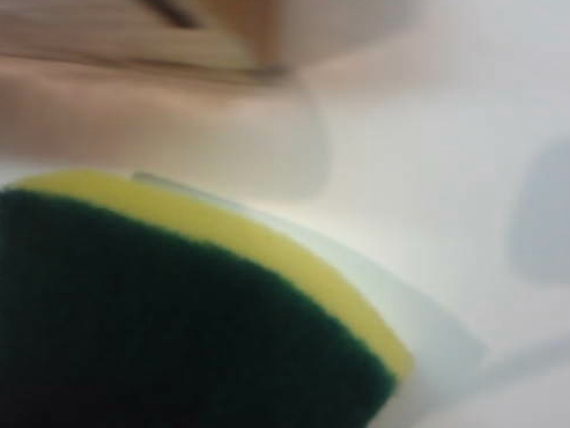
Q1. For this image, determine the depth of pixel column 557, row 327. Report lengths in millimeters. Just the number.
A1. 85

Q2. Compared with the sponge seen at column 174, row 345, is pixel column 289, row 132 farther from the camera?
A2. yes

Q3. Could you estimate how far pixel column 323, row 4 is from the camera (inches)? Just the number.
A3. 4

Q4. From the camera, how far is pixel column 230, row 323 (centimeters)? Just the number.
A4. 8

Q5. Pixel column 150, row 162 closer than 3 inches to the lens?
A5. no

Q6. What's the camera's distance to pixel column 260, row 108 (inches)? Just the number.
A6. 4

